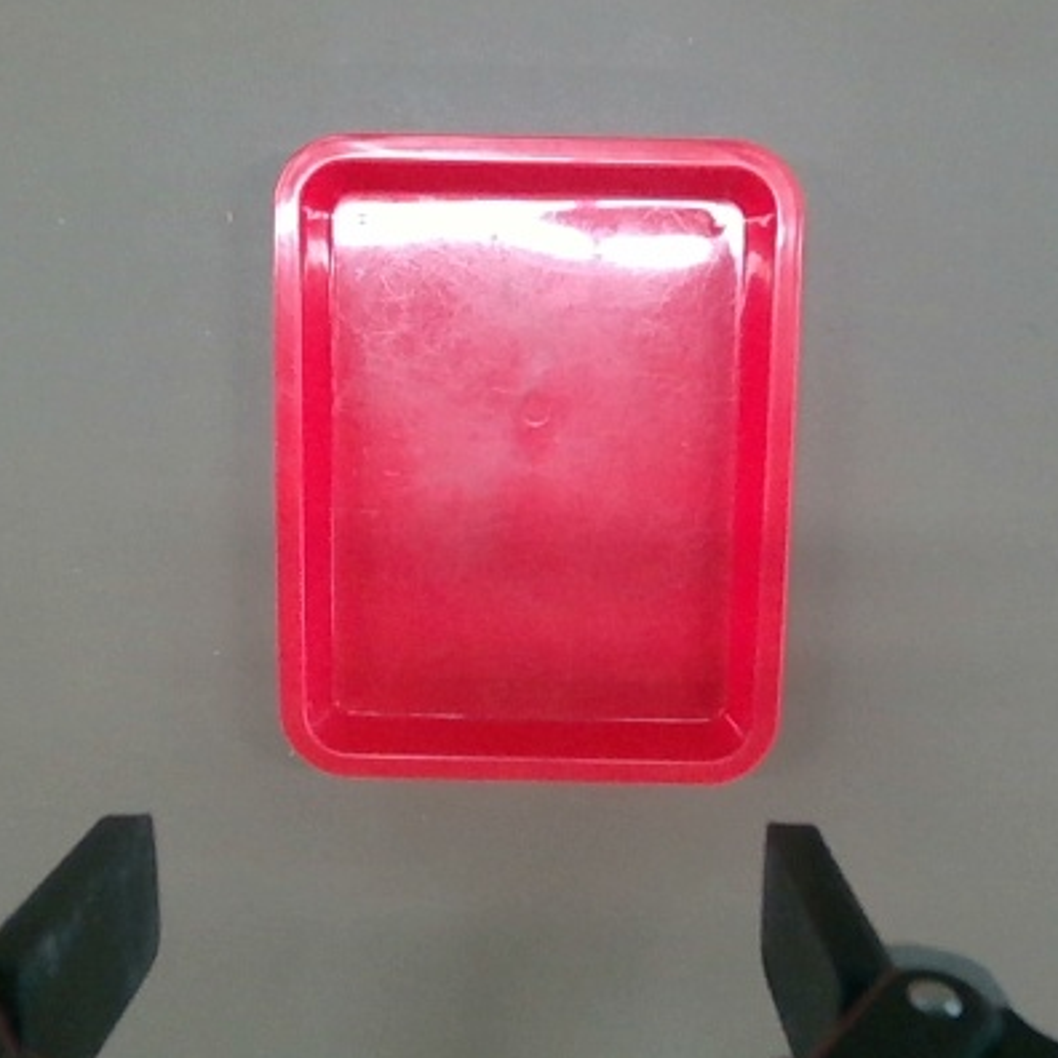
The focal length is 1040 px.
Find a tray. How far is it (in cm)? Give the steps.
Location: (541, 332)
Opposite edges: (530, 777), (539, 138)
Apparent size = sqrt((539 - 530)^2 + (777 - 138)^2) = 639 px
Real size: about 32.9 cm
Depth = focal length * real size / apparent size = 1040 * 32.9 / 639 = 53.5 cm
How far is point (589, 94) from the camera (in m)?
0.53
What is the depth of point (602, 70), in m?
0.53
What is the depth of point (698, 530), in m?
0.56
